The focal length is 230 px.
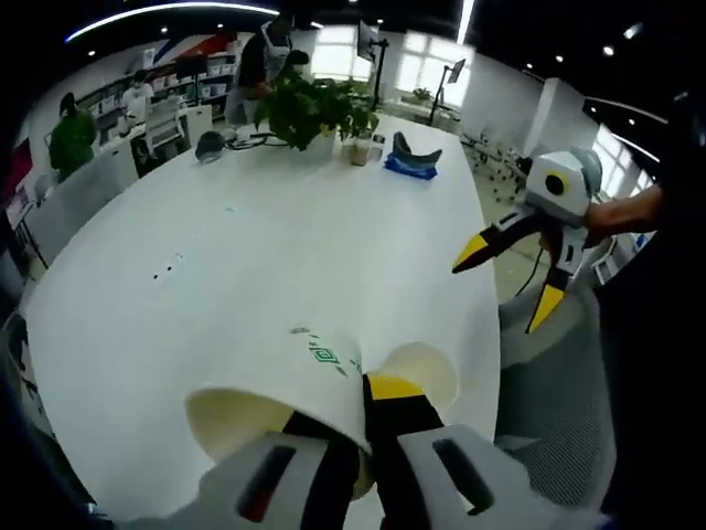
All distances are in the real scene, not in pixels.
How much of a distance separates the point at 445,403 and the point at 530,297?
0.29m

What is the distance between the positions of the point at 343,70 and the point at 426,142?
15.174 feet

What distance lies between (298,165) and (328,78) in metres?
0.29

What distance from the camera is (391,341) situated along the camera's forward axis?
309 mm

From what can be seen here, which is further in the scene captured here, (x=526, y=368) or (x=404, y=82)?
(x=404, y=82)

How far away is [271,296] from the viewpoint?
1.090 feet

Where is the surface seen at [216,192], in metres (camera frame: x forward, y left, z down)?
(0.511, 0.371, -0.186)

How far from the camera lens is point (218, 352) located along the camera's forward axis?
25.5 centimetres

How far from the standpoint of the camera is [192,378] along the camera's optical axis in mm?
220

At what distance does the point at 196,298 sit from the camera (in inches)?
11.86

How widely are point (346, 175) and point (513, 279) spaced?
1.81 meters

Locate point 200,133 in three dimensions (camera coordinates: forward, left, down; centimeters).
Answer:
(204.2, 194.4, -160.5)

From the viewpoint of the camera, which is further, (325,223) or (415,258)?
(325,223)

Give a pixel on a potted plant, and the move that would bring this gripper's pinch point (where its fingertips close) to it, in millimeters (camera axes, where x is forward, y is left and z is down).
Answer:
(312, 108), offset (383, 117, -457)

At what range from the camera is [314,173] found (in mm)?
628

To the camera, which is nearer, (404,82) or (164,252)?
(164,252)

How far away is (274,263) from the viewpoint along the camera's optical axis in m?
0.38

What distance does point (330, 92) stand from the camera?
0.52 metres
